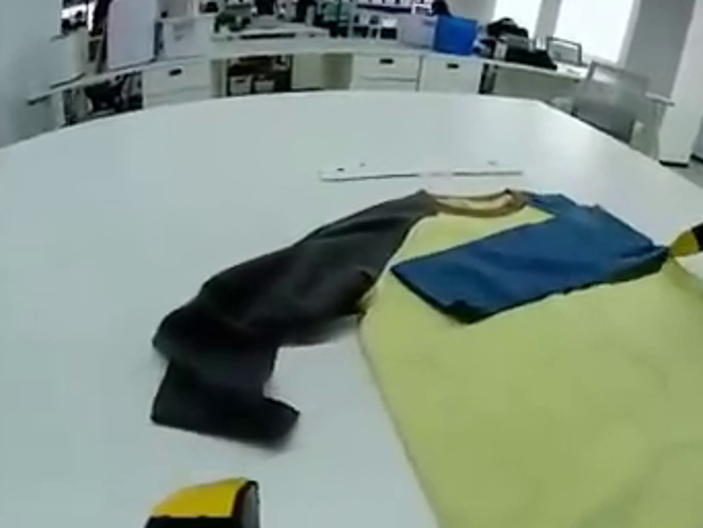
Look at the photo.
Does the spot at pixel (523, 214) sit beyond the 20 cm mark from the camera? yes
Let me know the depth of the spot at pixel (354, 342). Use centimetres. approximately 30.5 cm
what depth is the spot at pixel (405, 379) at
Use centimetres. approximately 27.3 cm
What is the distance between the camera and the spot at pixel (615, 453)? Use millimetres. approximately 205 mm
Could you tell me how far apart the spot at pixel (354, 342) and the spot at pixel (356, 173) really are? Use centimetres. approximately 31.0 cm
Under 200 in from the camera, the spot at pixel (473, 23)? yes
